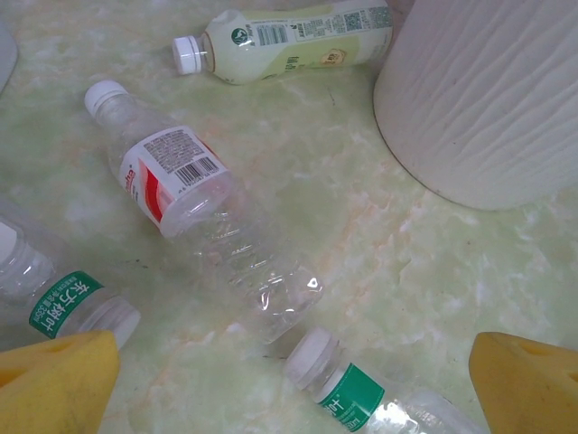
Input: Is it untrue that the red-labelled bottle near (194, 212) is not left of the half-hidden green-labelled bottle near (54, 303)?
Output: no
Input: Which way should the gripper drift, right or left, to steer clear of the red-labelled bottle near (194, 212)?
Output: right
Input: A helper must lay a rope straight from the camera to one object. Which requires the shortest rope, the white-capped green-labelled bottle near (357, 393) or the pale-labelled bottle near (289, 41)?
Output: the white-capped green-labelled bottle
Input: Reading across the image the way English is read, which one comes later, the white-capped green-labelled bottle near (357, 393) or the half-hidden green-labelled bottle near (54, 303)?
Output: the white-capped green-labelled bottle
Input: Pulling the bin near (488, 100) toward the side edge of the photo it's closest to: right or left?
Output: right
